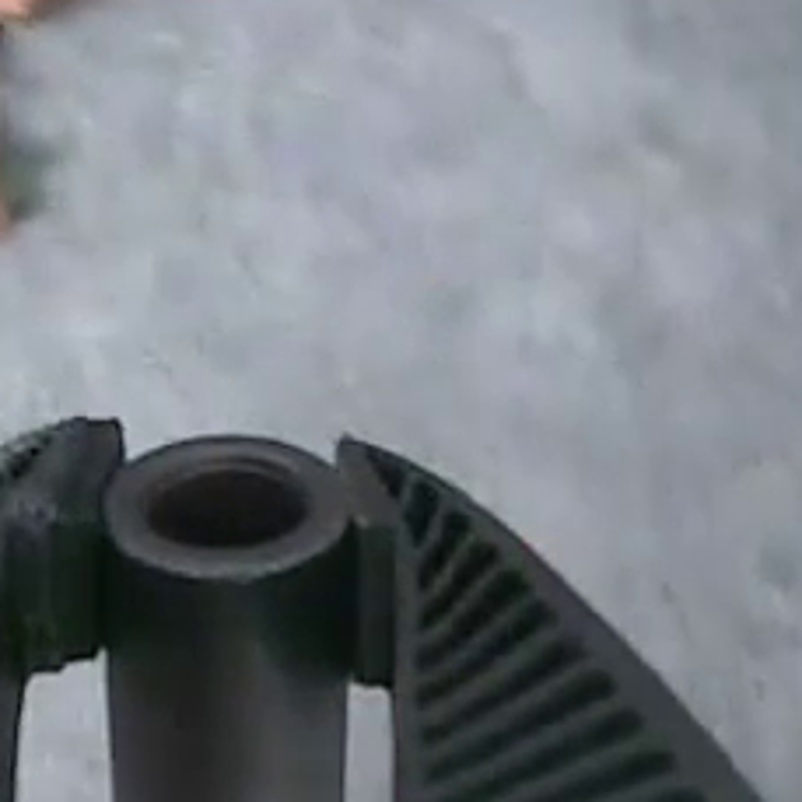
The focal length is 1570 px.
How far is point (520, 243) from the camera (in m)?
0.279
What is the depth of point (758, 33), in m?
0.278
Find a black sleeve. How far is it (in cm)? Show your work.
Location: (225, 751)
Opposite edges: (106, 695), (348, 695)
Apparent size = 348 - 106 = 242 px
Physical size ≈ 1.9 cm
Depth = focal length · physical size / apparent size = 1570 · 1.9 / 242 = 12.3 cm
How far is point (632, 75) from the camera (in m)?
0.278
